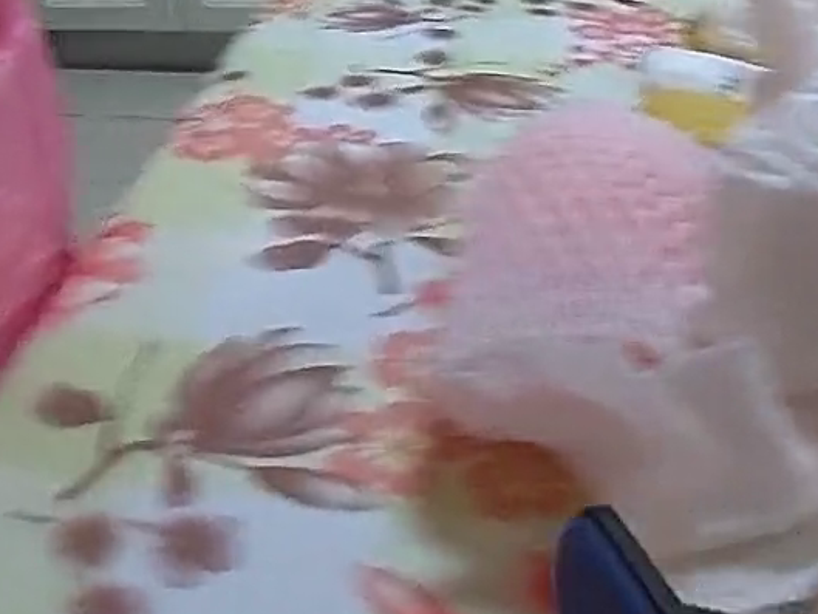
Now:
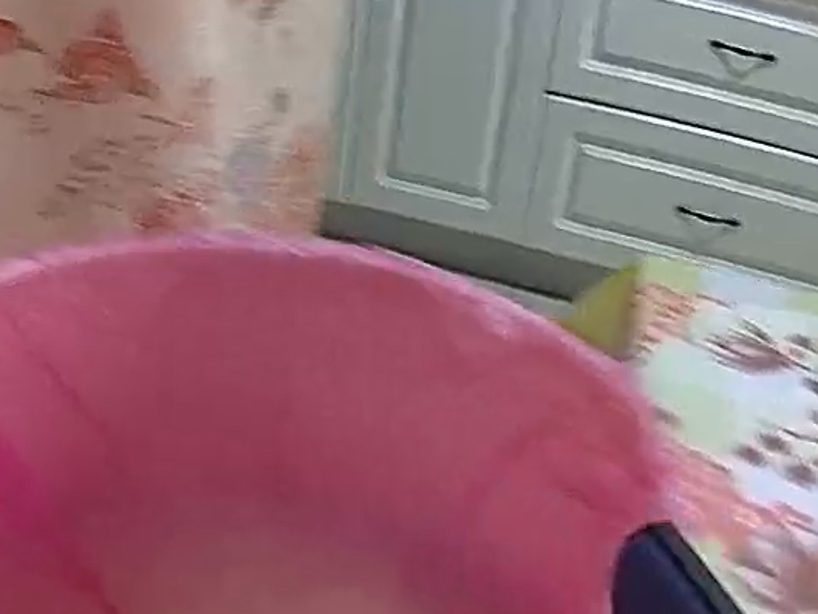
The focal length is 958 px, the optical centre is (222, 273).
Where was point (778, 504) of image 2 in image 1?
[332, 125]
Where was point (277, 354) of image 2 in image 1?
out of view
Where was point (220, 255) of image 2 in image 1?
out of view
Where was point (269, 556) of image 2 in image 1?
out of view
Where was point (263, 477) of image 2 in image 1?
out of view
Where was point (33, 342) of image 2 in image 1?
out of view
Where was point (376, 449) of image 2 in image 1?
out of view
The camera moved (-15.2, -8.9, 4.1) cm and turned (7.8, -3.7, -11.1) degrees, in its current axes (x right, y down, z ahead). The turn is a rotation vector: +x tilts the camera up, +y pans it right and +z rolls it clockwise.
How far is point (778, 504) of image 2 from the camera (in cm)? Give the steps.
In image 1: (332, 125)
Lens distortion: too large to triangulate
Depth by eye ≈ 33.2 cm
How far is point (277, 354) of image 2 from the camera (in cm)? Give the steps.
In image 1: out of view, so can't triangulate
Depth by eye ≈ 35.3 cm
